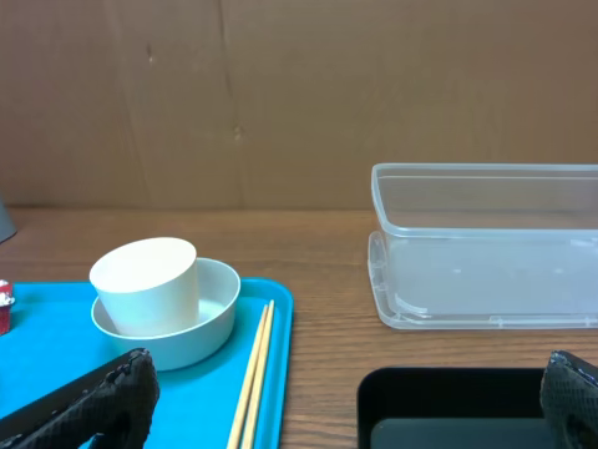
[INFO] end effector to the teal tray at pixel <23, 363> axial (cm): 18.6
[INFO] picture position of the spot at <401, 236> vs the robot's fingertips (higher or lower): higher
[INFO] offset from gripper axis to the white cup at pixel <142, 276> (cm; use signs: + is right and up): -16.1, -9.7
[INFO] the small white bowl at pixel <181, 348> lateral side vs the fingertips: left
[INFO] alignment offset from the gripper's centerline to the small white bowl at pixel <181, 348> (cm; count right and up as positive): -13.4, -15.4
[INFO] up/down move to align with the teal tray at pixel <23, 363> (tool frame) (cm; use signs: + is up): -17.8
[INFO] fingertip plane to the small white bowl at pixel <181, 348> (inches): 7.0
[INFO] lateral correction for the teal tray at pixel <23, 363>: left
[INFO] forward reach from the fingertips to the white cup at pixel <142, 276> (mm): 195
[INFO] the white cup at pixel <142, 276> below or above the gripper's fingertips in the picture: above
